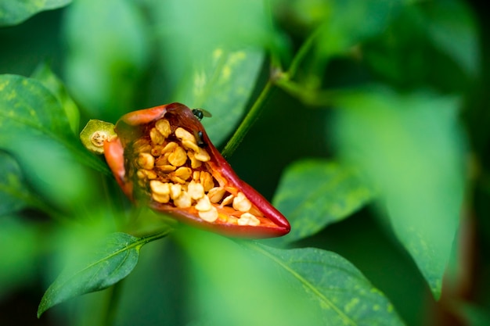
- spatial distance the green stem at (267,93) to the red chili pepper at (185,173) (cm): 3.4
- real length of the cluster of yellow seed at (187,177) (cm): 2.9
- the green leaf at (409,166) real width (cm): 2.6
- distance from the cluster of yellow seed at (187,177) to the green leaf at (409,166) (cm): 7.6
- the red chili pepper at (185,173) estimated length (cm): 4.0
